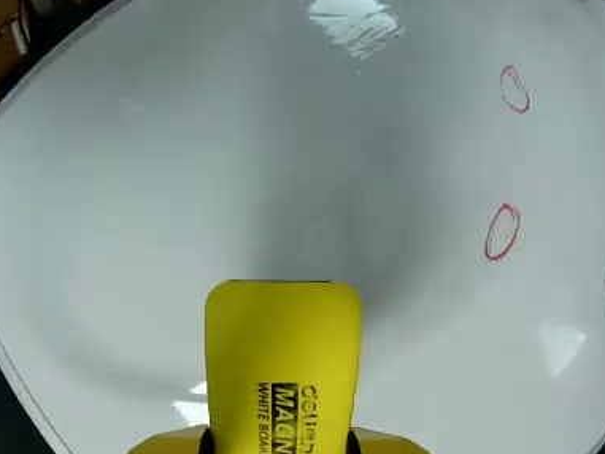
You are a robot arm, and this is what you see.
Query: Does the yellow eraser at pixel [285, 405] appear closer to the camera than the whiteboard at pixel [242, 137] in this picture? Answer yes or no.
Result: Yes
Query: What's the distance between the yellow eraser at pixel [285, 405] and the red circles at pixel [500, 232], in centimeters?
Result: It's about 18.0 cm.
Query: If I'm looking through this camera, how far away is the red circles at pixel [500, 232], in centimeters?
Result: Around 19.3 cm.
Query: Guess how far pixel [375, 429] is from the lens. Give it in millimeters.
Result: Maybe 177 mm.
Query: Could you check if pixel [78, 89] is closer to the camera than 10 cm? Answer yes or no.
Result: No
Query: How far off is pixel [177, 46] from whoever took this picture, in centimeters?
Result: 19.6 cm.
